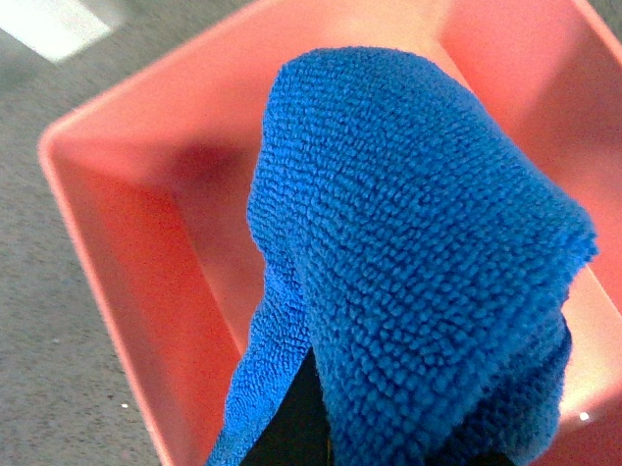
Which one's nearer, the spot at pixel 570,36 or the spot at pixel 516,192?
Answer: It's the spot at pixel 516,192.
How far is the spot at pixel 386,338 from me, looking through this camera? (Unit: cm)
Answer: Around 6.2 centimeters.
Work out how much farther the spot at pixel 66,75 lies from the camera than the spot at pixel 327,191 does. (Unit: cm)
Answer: Looks like 21.6 centimeters.
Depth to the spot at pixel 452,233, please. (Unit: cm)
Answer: 6.6 centimeters.
